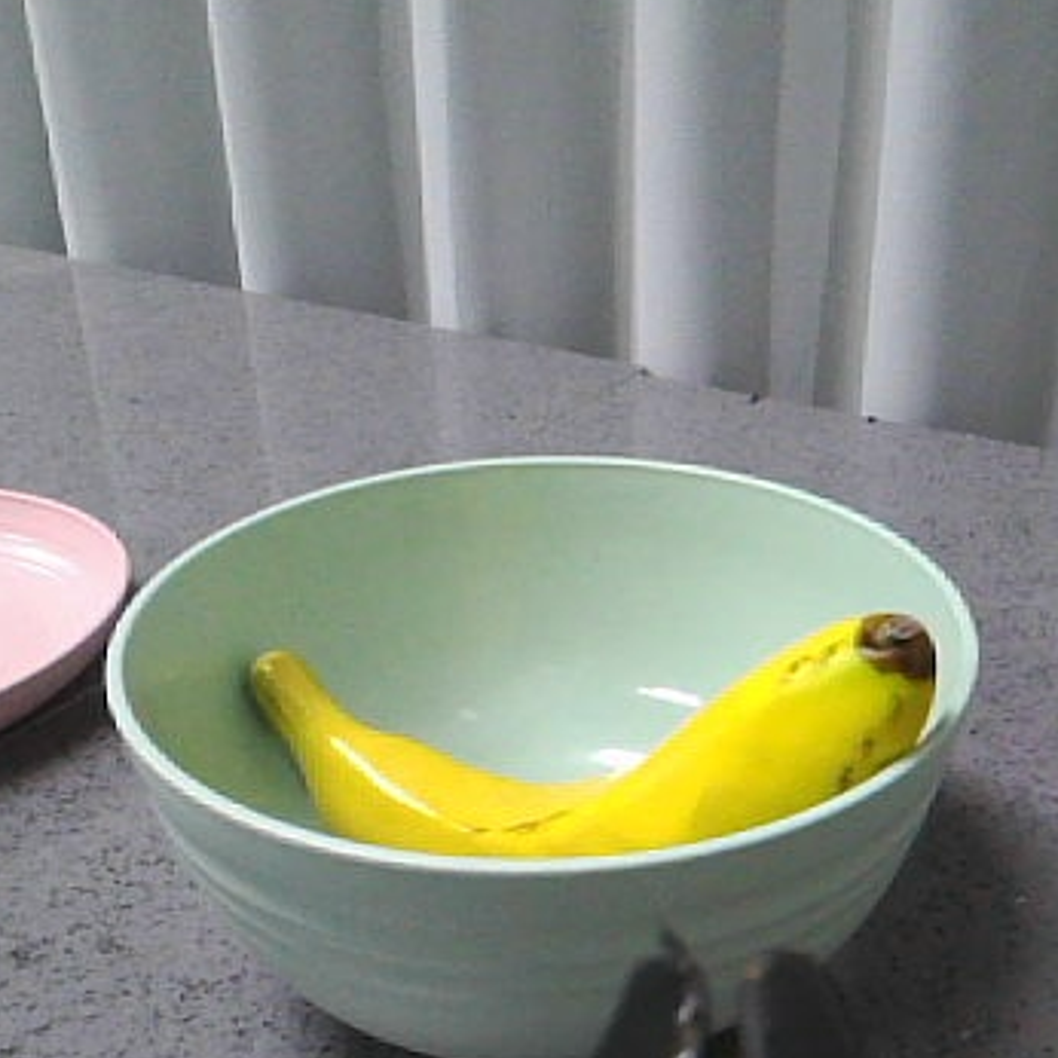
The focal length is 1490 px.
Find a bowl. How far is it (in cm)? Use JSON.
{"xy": [530, 610], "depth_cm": 43.3}
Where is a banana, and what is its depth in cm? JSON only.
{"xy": [836, 701], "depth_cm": 29.5}
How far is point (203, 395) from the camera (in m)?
0.75
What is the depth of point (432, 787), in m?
0.36
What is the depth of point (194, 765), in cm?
34.3
